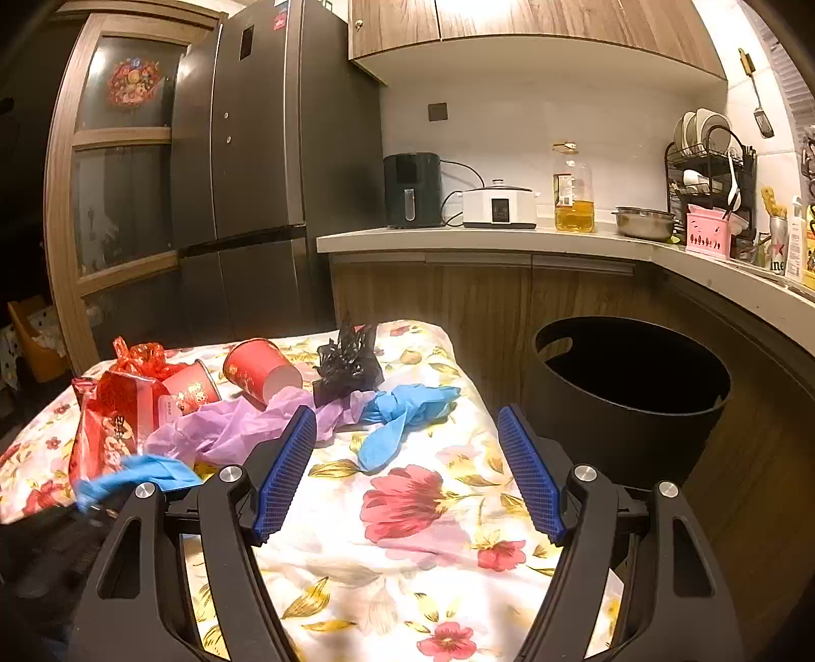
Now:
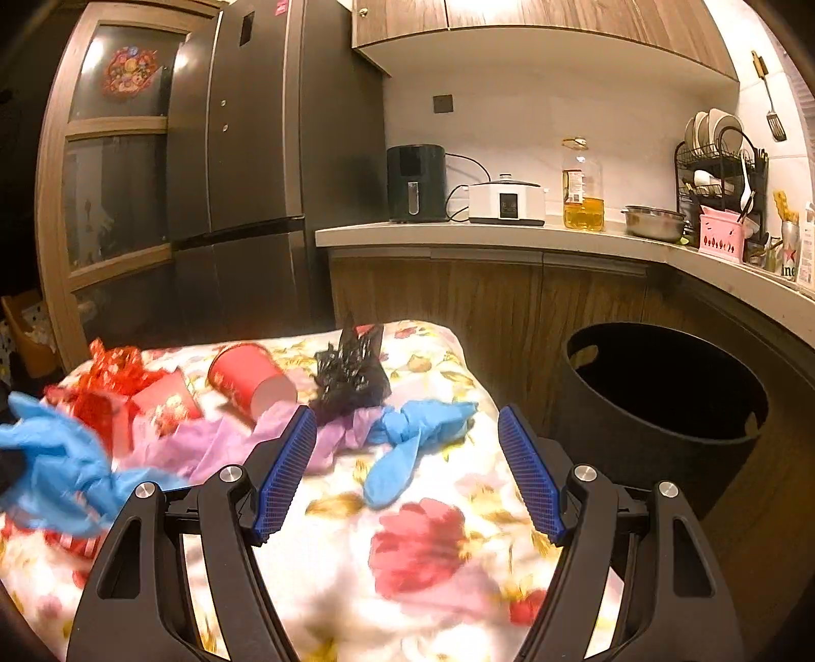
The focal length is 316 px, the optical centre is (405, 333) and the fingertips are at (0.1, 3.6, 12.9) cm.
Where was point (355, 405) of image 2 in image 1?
[351, 388]
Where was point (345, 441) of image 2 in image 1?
[342, 418]
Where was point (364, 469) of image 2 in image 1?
[359, 442]
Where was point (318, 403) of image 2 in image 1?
[319, 386]
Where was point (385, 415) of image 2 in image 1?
[377, 398]
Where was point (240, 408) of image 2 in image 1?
[252, 394]
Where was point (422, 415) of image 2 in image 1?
[409, 397]
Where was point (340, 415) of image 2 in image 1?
[338, 397]
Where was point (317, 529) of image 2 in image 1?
[317, 488]
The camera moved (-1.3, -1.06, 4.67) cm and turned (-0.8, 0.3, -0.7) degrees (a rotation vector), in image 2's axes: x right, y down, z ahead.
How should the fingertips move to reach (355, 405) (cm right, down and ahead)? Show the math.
In image 1: (351, 388)
Lens distortion: small
With the camera's turn undone = (351, 388) rotated by (0.8, -0.3, 0.7) degrees = (349, 383)
Shift in y = 383 - 405 = -22 px
Pixels from centre = 383 - 333 = 50 px
Depth = (focal length · move down - pixels from centre · move ahead) / shift = (316 · (-1.06) - 50 · 4.67) / (-22) = (-334.96 - 233.5) / (-22) = -568.46 / (-22) = 25.8 cm
Right of the camera ≈ -4.2 cm
Down from the camera ≈ 6.1 cm
Offset = (right, down, depth) - fingertips = (-4.2, 6.1, 25.8) - (0.1, 3.6, 12.9) = (-4.3, 2.5, 12.9) cm
If I closed now, would that point be between the fingertips? no
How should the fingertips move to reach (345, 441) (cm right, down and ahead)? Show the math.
In image 1: (342, 418)
Lens distortion: too large to triangulate
Depth ≈ 23.7 cm
Right of the camera ≈ -4.8 cm
Down from the camera ≈ 8.6 cm
Offset = (right, down, depth) - fingertips = (-4.8, 8.6, 23.7) - (0.1, 3.6, 12.9) = (-4.9, 5.0, 10.8) cm
If I closed now, would that point be between the fingertips? no
